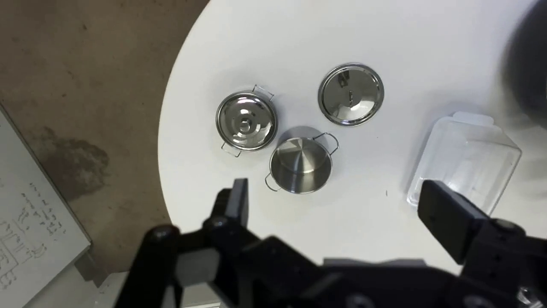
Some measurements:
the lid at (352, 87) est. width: 9.8 cm
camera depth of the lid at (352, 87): 48.5 cm
